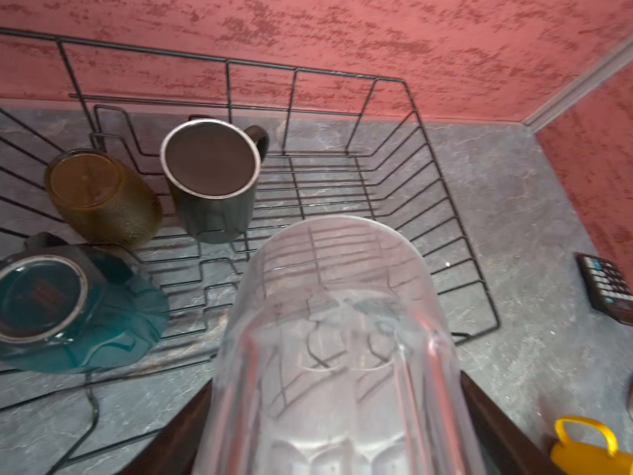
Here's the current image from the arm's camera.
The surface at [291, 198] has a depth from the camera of 15.5 in.
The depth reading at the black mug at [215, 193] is 9.1 in.
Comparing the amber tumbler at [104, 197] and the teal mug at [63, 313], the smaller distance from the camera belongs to the teal mug.
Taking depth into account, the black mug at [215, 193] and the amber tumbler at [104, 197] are 3.3 in apart.
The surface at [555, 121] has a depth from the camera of 26.1 in.
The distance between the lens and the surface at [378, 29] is 14.6 in.
